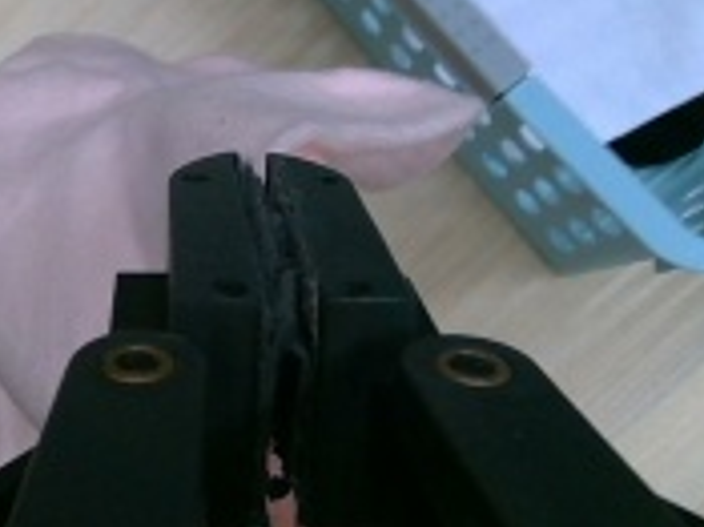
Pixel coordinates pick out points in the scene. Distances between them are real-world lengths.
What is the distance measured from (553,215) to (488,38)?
7.1 cm

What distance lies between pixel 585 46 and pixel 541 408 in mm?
257

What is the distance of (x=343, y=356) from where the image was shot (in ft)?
0.275

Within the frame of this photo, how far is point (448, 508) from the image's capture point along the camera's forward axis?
0.069 meters

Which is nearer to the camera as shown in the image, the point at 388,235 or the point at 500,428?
the point at 500,428

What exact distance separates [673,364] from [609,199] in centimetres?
10.7

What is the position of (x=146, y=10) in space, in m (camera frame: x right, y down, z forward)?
(-0.072, -0.089, 0.294)

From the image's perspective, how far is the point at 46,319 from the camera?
0.155 meters

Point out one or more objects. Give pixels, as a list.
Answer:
- pink sock [70, 203]

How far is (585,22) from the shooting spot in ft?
1.014

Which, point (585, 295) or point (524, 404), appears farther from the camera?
point (585, 295)

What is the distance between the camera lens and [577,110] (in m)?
0.306

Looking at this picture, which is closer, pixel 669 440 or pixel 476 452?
pixel 476 452

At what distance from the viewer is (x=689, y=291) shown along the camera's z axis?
317 mm

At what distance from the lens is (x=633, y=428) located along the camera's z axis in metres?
0.305

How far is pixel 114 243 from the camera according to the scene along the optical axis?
150mm

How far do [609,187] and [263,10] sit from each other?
13.8 cm

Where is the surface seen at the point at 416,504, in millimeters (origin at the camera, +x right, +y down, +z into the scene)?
(5, 20, 79)
